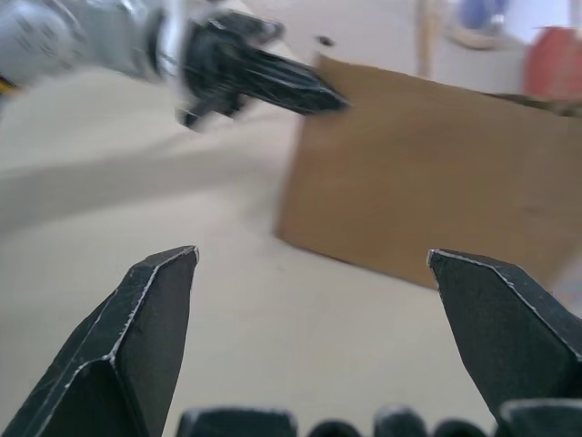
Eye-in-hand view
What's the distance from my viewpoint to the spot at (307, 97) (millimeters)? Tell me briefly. Roughly 231mm from the viewpoint.
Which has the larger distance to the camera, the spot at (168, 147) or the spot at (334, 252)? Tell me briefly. The spot at (168, 147), I'd say.
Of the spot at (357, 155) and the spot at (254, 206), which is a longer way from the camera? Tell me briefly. I think the spot at (254, 206).
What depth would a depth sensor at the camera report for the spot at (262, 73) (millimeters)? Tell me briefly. 235mm or so.
